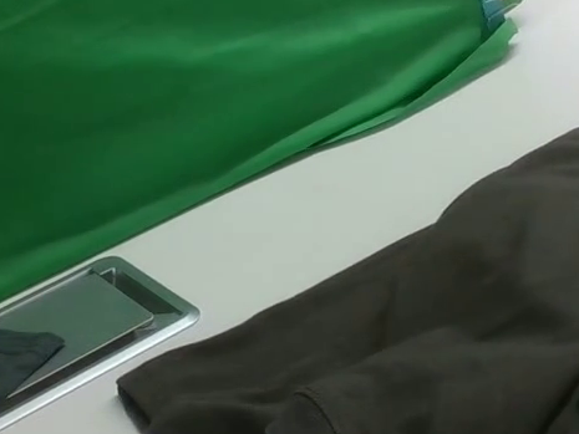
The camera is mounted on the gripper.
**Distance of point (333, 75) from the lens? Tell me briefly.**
83.5 centimeters, roughly.

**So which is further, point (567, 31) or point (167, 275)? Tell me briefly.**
I'd go with point (567, 31).

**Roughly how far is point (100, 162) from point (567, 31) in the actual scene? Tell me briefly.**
Approximately 43.1 centimeters.

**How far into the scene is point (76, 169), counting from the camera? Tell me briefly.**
That's 73.2 centimeters.

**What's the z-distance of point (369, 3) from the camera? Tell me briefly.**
It's 83.8 centimeters away.

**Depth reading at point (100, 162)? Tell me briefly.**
That's 74.1 centimeters.

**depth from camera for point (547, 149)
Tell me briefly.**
Maybe 70.5 centimeters.

